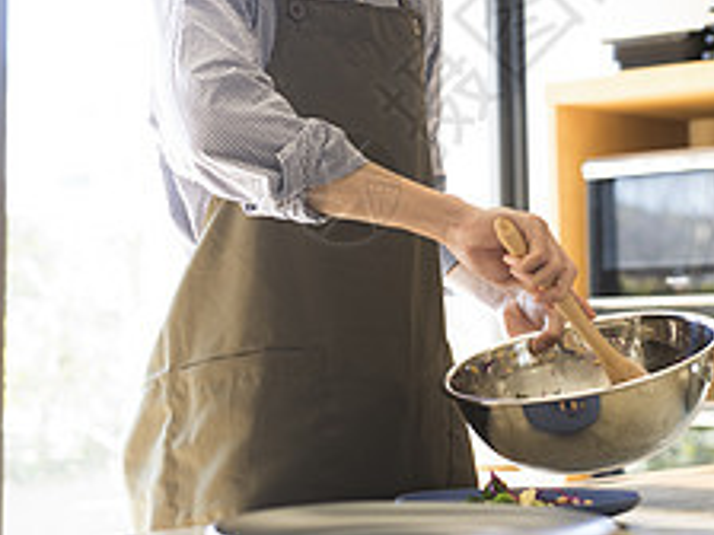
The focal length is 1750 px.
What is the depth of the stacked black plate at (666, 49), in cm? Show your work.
Opposite edges: (610, 54), (711, 42)
Actual size ≈ 19.3 cm
Size in the image = √((711 - 610)² + (54 - 42)²) = 102 px
Depth = focal length × actual size / size in the image = 1750 × 19.3 / 102 = 331.1 cm
